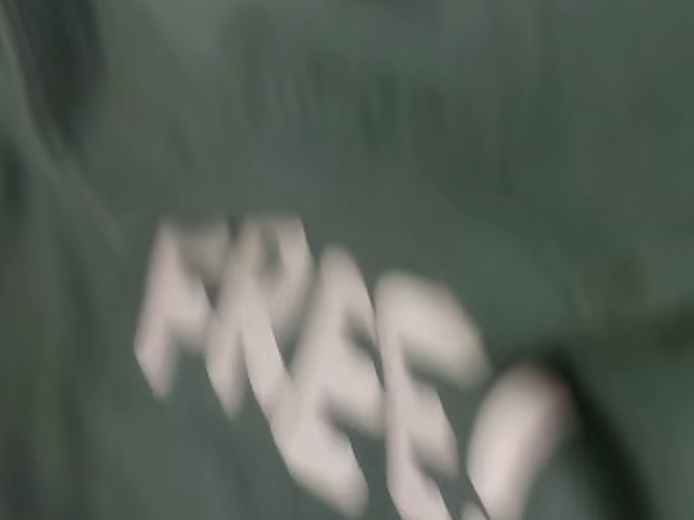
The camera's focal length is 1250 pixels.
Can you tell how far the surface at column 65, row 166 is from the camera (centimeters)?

45.1 cm

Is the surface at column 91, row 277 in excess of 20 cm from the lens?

yes

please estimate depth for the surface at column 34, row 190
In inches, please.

18.3 in

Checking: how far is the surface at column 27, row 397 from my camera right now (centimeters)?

45.7 cm

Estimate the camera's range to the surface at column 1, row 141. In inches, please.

19.1 in

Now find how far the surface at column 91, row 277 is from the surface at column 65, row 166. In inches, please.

1.7 in

